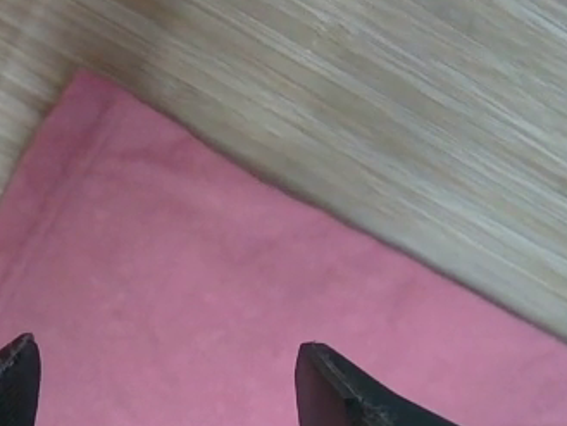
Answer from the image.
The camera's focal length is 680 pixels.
Distance of pixel (35, 252) relative to pixel (302, 4)?
(1) 81 mm
(2) 186 mm
(3) 122 mm
(4) 282 mm
=> (3) 122 mm
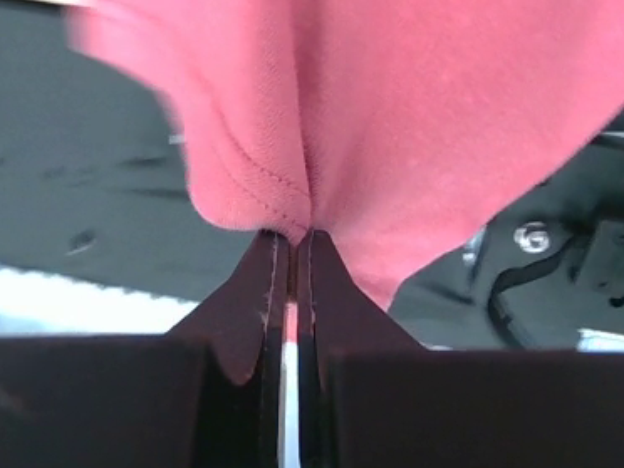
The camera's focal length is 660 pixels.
Distance of pixel (327, 344) relative to pixel (150, 26)?
(1) 149 mm
(2) 295 mm
=> (1) 149 mm
